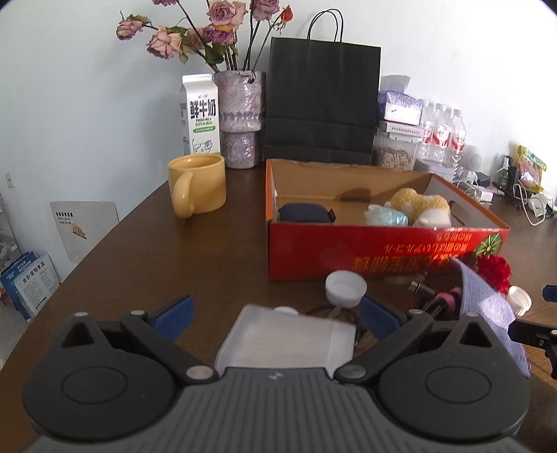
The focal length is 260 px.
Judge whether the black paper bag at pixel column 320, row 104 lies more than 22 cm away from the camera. yes
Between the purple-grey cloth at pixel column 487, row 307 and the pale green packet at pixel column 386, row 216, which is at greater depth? the pale green packet
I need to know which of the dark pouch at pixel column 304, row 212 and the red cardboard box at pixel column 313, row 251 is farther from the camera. the dark pouch
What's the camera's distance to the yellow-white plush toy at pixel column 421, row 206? 34.8 cm
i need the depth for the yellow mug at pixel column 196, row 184 37.1 cm
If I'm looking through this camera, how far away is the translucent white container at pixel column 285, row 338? 16.0 cm
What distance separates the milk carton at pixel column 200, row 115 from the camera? 50.0 cm
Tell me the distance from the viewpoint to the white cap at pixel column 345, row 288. 24.0 cm
